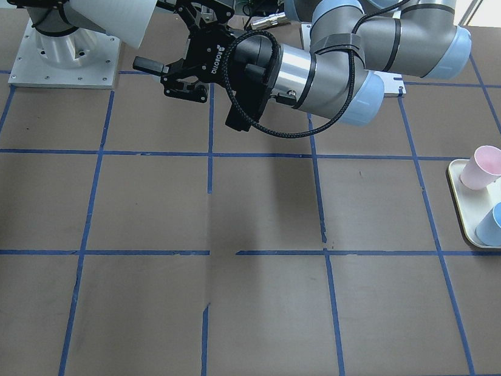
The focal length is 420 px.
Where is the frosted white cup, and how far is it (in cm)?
(121, 5), 44.8 cm
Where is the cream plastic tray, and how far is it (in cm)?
(494, 217), 84.3 cm
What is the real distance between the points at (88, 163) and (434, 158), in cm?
79.5
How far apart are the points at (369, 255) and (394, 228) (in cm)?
8.8
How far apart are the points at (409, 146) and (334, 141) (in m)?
0.178
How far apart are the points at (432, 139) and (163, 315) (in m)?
0.741
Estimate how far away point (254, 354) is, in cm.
76.5
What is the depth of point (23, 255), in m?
0.831
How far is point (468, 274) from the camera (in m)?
0.855
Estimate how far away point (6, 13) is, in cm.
116.4
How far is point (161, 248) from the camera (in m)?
0.854
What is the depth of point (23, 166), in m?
0.936
